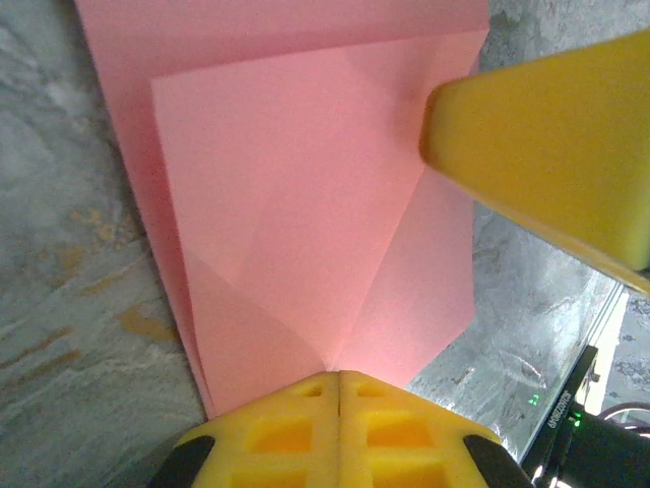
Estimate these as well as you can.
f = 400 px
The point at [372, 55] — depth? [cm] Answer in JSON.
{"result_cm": 7.6}
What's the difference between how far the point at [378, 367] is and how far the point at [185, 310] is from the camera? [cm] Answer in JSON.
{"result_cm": 4.4}
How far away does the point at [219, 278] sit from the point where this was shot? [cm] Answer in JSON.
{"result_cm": 6.4}
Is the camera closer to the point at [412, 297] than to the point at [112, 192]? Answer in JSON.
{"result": false}
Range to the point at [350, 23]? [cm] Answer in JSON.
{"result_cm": 7.1}
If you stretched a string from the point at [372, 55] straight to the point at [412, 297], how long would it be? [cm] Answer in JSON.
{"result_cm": 6.2}
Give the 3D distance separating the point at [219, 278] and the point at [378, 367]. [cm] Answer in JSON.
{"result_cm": 5.9}
